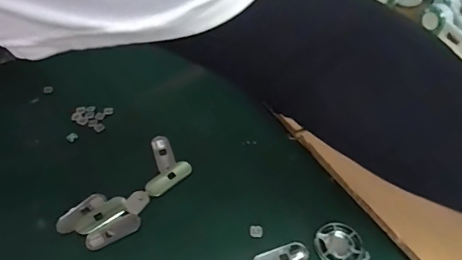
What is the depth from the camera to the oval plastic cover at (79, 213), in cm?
39.3
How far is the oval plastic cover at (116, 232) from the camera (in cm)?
38.0
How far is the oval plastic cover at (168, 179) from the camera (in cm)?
41.9
